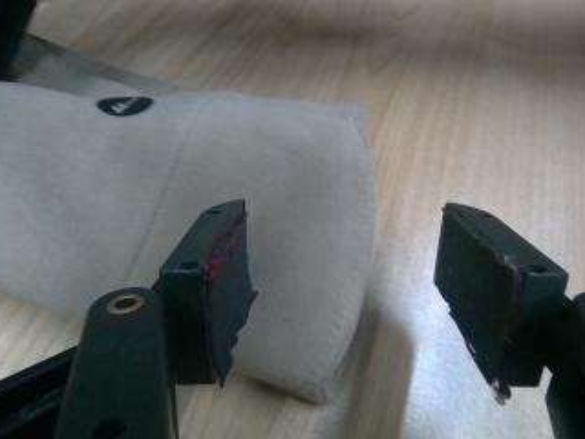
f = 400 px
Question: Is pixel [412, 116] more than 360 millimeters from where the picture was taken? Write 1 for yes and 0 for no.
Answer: 0

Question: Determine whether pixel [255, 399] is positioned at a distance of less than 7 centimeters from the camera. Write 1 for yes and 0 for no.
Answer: 0

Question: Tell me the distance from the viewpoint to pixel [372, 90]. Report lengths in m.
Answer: 0.168 meters

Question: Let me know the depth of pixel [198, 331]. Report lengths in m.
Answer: 0.071 meters

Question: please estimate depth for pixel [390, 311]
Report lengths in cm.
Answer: 11.8 centimeters

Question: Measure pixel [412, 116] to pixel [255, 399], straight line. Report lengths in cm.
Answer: 12.2 centimeters

